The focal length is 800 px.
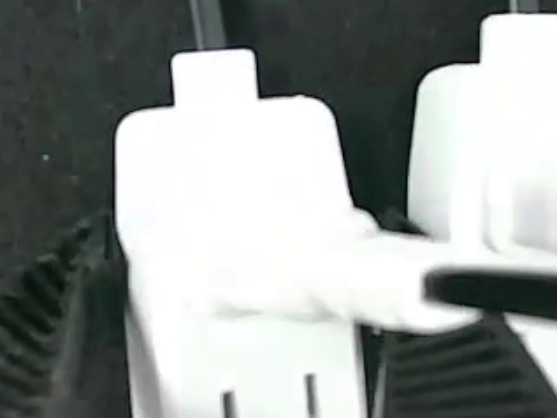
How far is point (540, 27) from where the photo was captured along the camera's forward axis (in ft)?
0.363

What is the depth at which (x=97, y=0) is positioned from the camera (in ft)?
0.363

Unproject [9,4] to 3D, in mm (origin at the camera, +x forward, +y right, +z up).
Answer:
(108, -38, 29)

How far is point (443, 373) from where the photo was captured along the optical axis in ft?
0.327

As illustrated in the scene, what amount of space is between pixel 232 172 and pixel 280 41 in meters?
0.027

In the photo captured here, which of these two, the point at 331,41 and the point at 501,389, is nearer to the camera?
the point at 501,389

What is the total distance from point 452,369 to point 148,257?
3.9cm

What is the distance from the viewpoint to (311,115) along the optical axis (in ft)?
0.339

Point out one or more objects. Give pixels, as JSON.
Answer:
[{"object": "white outlet block", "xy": [236, 253]}]

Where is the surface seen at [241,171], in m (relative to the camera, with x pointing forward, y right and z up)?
(0.101, -0.005, 0.005)

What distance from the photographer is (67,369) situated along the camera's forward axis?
97mm

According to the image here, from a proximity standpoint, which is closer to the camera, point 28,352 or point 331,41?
point 28,352

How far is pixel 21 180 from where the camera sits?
114 millimetres

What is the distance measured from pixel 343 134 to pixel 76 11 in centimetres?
4.4

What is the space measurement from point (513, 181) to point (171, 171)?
4.6 centimetres

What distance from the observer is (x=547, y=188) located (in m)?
0.107

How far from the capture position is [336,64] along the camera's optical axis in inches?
4.73
